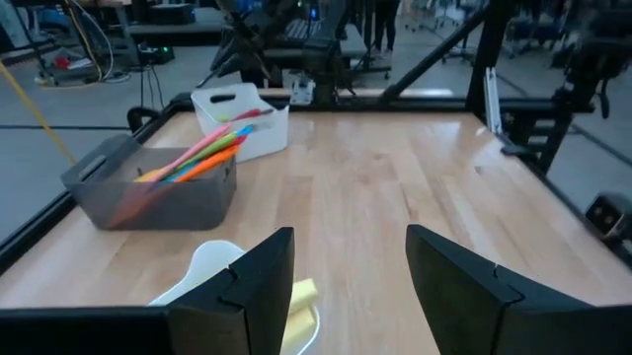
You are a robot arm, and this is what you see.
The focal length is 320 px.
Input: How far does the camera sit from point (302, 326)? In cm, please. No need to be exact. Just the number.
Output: 22
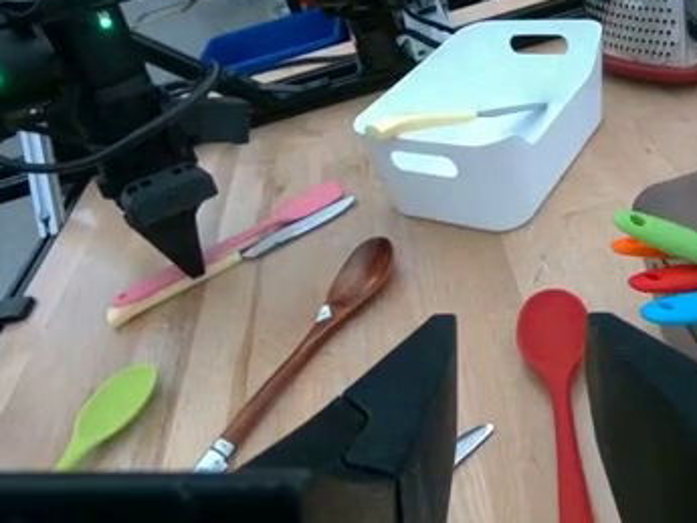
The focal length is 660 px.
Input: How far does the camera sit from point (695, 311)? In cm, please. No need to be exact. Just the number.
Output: 24
